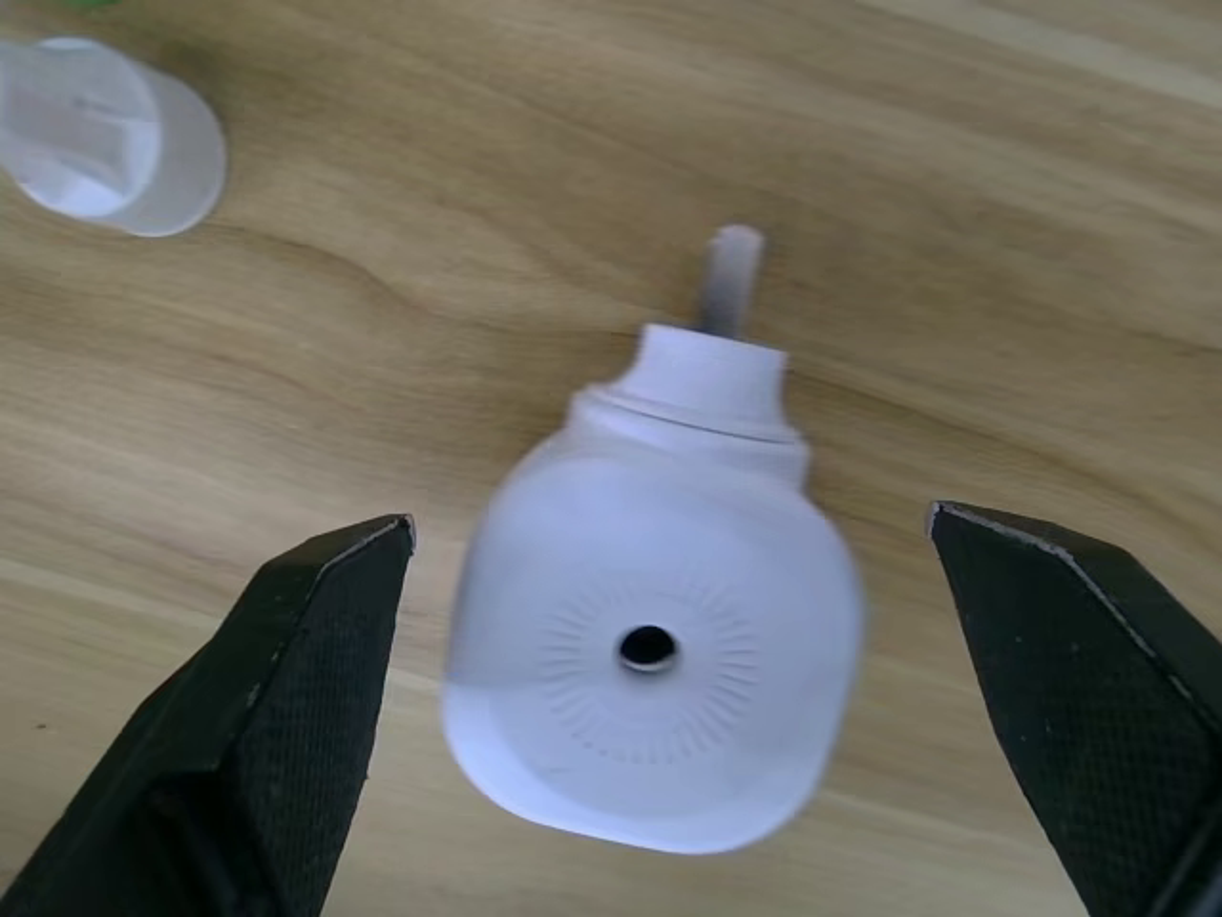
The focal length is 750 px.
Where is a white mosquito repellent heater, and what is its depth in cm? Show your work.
Position in the image: (659, 640)
Edges: (499, 492), (856, 576)
Apparent span = sqrt((856 - 499)^2 + (576 - 492)^2) = 367 px
Actual span ≈ 4.8 cm
Distance from the camera = focal length * actual span / apparent span = 750 * 4.8 / 367 = 9.8 cm
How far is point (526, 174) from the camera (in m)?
0.127
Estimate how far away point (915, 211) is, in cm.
12.7
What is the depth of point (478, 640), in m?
0.096
